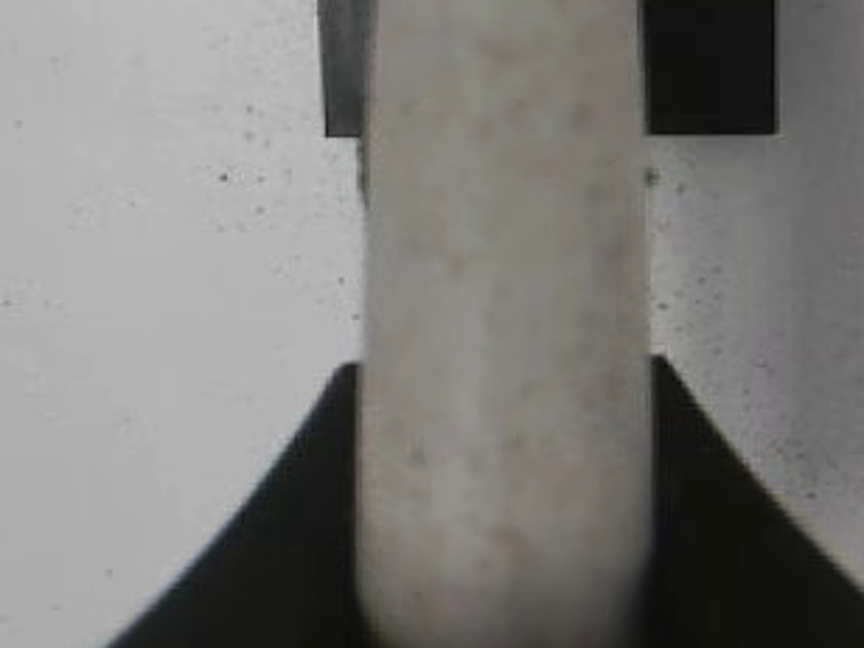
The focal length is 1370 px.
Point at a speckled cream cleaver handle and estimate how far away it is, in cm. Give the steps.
Pixel: (506, 413)
Endpoints: (369, 226), (643, 234)
Size in the image = √((643 - 369)² + (234 - 226)²) = 274 px
True size ≈ 1.8 cm
Depth = focal length × true size / size in the image = 1370 × 1.8 / 274 = 9.0 cm
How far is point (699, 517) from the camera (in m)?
0.090
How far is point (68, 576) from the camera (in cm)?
26.4
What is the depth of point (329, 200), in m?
0.250
